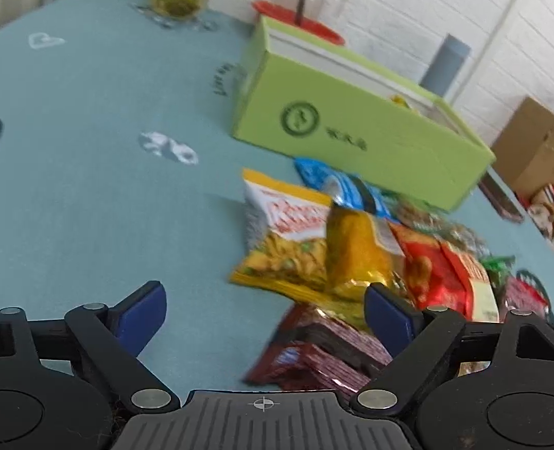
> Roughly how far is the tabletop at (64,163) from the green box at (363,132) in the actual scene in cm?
About 26.5 centimeters
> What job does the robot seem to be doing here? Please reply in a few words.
Picking up snack packets, apparently.
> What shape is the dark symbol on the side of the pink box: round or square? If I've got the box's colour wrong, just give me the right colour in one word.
Green
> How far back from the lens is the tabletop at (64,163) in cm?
About 23.8 centimeters
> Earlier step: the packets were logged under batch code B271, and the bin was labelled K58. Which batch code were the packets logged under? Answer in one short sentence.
The packets were logged under batch code B271.
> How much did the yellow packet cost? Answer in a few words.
Can't tell from the photo.
